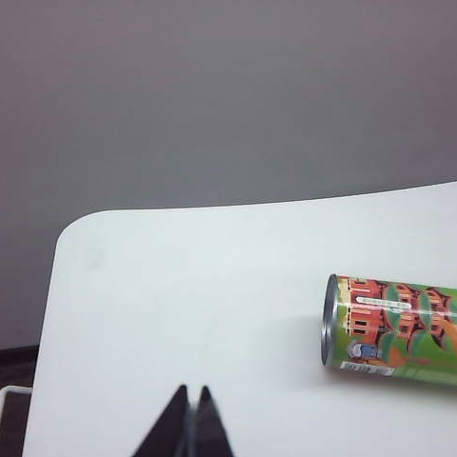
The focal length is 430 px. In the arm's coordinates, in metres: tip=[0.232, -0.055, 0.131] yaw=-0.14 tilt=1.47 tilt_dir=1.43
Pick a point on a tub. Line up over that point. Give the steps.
Tub: pixel (430, 333)
Where the gripper would land: below the picture
Offset right in the picture ≈ 0.128 m
Offset up in the picture ≈ 0.133 m
Picture right, in the arm's axes = (cos(yaw), sin(yaw)) = (cos(-0.14), sin(-0.14)) = (0.990, -0.140)
Picture up, in the arm's axes = (-sin(yaw), cos(yaw)) = (0.140, 0.990)
Move = offset right × picture right + offset up × picture up = 0.128 × (0.990, -0.140) + 0.133 × (0.140, 0.990) = (0.145, 0.114) m
New position = tip + move = (0.232, -0.055) + (0.145, 0.114) = (0.377, 0.059) m
Length of the move = √(0.145² + 0.114²) = 0.184 m
Lined up to begin with (within 0.02 m)? 0.184 ≥ 0.02, so no
